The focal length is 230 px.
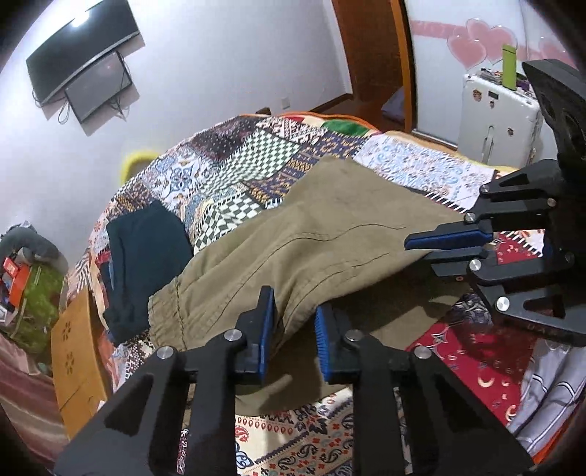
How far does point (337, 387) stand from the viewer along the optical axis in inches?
4.85

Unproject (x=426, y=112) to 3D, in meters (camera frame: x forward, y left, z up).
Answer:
(1.064, -0.822, 0.763)

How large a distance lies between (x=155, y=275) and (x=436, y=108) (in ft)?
5.015

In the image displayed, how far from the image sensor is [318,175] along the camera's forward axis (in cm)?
38.1

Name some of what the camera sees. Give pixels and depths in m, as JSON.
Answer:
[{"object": "quilt", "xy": [256, 154], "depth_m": 0.590}, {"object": "olive pants", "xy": [311, 238], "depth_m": 0.163}]

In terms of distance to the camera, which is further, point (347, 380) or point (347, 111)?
point (347, 111)

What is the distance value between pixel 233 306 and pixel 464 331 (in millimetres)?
180

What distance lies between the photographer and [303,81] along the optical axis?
169.0 centimetres

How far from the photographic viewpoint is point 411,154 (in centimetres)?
34.4

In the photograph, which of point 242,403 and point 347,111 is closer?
point 242,403

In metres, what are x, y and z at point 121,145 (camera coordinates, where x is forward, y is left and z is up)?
(1.012, 1.075, 0.567)

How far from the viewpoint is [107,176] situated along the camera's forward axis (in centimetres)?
102.8

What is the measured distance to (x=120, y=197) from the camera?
588mm

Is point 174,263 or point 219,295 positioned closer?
point 219,295

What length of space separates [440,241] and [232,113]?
5.583 feet

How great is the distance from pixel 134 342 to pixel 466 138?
133.5 centimetres

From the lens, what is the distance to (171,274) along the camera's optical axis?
0.361m

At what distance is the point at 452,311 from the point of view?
0.146 m
